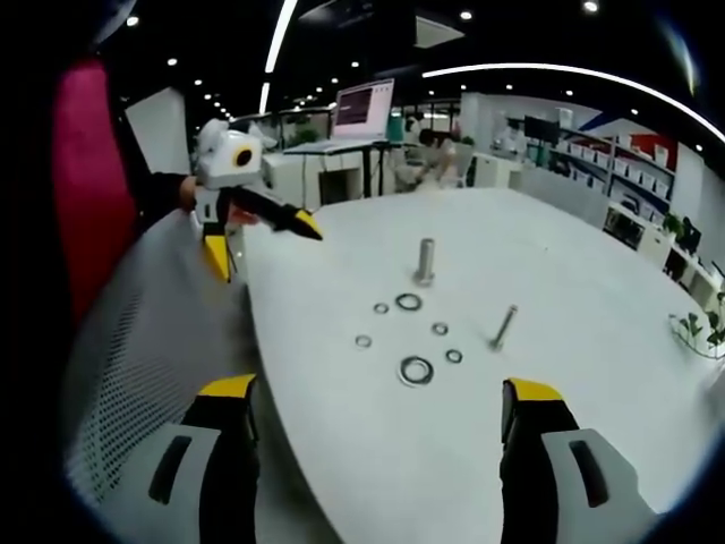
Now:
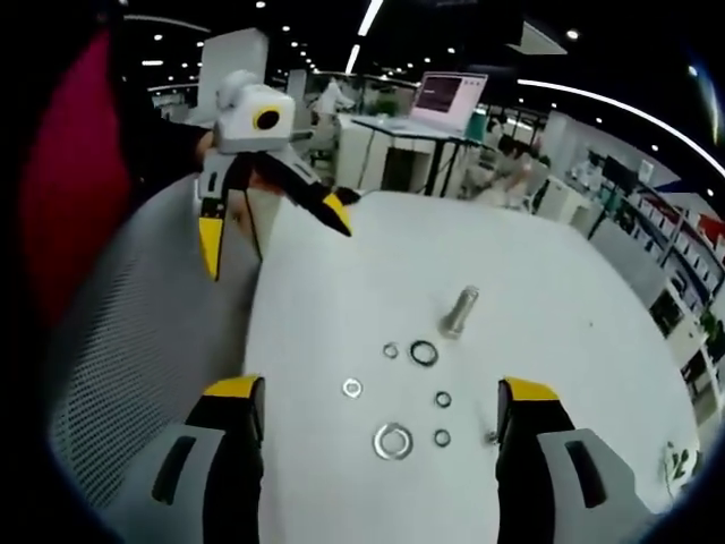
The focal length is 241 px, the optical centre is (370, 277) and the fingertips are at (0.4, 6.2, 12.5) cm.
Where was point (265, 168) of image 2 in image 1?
[242, 200]
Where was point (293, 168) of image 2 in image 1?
[266, 196]
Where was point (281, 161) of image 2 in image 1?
[255, 192]
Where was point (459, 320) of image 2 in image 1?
[428, 269]
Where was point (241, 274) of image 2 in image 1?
[234, 287]
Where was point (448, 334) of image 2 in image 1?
[423, 283]
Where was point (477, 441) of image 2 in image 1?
[484, 349]
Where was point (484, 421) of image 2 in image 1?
[482, 332]
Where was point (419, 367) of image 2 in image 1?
[409, 312]
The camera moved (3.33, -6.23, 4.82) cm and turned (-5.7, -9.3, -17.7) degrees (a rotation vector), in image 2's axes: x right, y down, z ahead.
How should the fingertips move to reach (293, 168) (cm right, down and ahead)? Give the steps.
Match in image 1: (266, 196)
Lens distortion: too large to triangulate
Depth by eye ≈ 22.6 cm
Right of the camera ≈ -8.1 cm
Down from the camera ≈ -11.5 cm
Offset = (right, down, depth) - fingertips = (-8.1, -11.5, 22.6) - (0.4, 6.2, 12.5) = (-8.5, -17.7, 10.1) cm
If I closed now, would that point be between the fingertips? no
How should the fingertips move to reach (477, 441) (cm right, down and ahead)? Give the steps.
Match in image 1: (484, 349)
Lens distortion: too large to triangulate
Depth by eye ≈ 18.2 cm
Right of the camera ≈ 10.7 cm
Down from the camera ≈ 16.4 cm
Offset = (right, down, depth) - fingertips = (10.7, 16.4, 18.2) - (0.4, 6.2, 12.5) = (10.3, 10.2, 5.7) cm
If I closed now, would that point be between the fingertips? no
